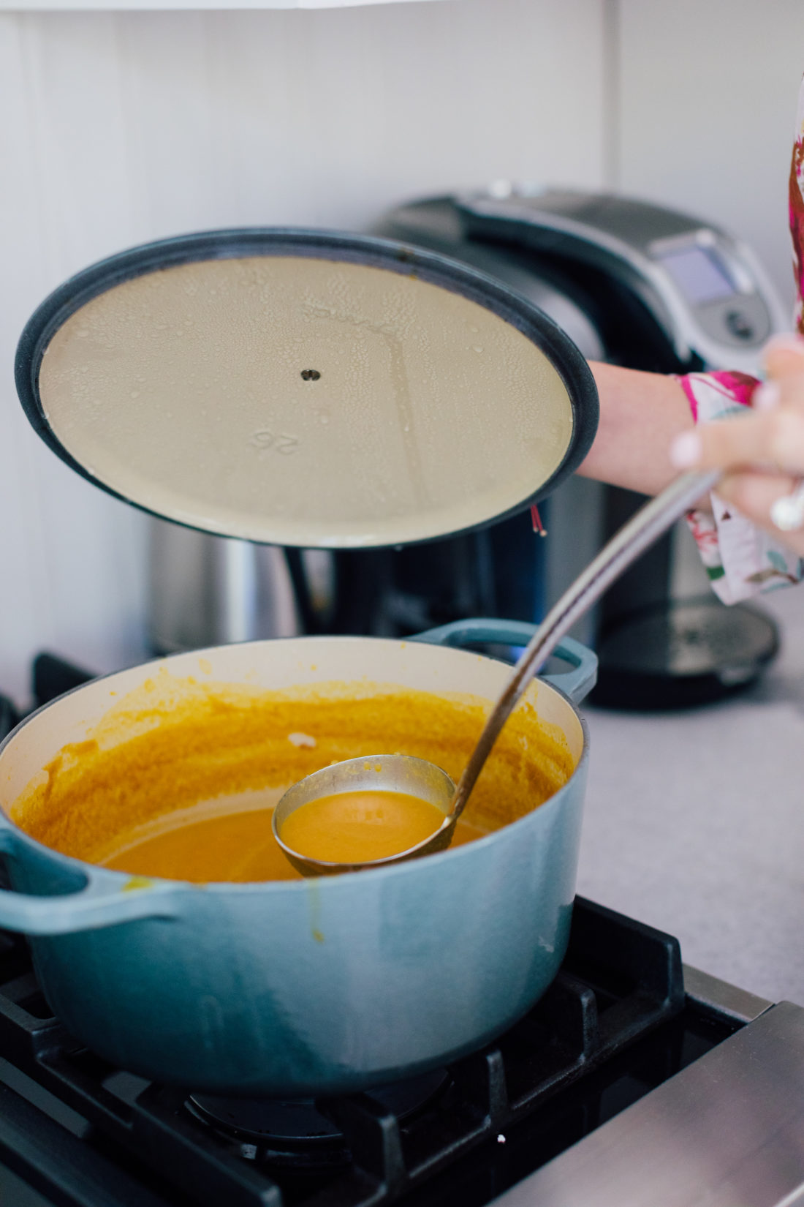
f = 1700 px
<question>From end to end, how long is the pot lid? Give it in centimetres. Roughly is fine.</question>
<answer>about 26 centimetres</answer>
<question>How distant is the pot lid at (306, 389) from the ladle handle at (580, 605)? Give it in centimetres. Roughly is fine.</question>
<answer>about 19 centimetres</answer>
